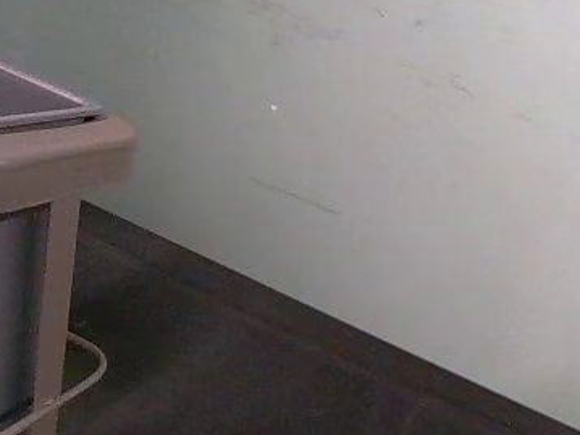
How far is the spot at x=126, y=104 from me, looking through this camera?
Estimated at 33.5 in.
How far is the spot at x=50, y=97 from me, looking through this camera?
Estimated at 7.6 in.
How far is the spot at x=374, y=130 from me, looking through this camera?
Estimated at 28.3 in.
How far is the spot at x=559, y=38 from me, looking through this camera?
Estimated at 24.0 in.
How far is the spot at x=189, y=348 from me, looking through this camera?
Estimated at 14.8 in.
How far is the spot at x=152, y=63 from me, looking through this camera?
Estimated at 32.3 in.
